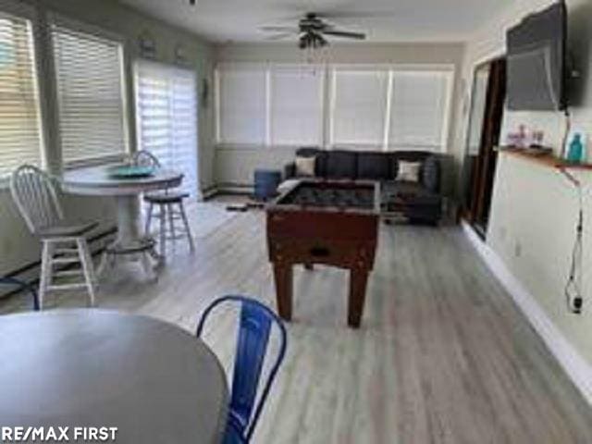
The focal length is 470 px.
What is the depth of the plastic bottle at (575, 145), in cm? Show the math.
Edge pixels: (576, 132), (574, 163)
True span ≈ 19.2 cm
Span in the image = √((576 - 574)² + (163 - 132)²) = 31 px
Depth = focal length · true span / span in the image = 470 · 19.2 / 31 = 291.1 cm
